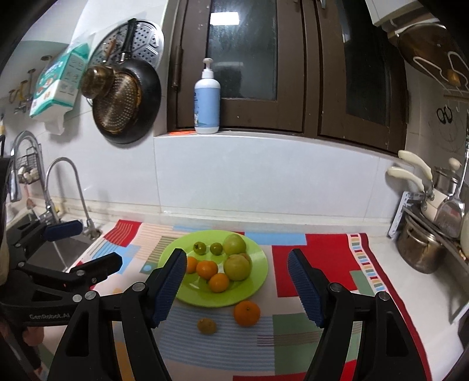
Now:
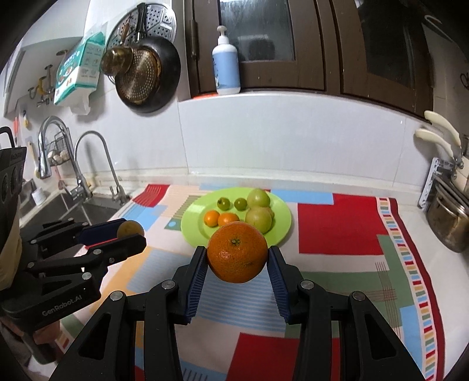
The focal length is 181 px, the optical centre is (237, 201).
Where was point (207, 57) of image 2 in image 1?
[188, 90]
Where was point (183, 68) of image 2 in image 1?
[162, 99]
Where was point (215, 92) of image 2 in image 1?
[193, 129]
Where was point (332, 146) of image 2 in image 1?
[307, 189]
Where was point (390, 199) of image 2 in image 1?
[361, 234]
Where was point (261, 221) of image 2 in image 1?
[240, 269]
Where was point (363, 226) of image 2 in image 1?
[336, 265]
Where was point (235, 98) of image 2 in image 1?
[213, 138]
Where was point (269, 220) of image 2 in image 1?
[247, 267]
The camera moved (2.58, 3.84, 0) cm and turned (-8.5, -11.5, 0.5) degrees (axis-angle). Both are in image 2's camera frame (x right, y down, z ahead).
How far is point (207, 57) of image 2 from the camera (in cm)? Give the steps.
In image 1: (188, 90)
Lens distortion: too large to triangulate
Depth ≈ 36.6 cm
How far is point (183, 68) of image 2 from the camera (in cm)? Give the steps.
In image 1: (162, 99)
Lens distortion: too large to triangulate
Depth ≈ 36.9 cm
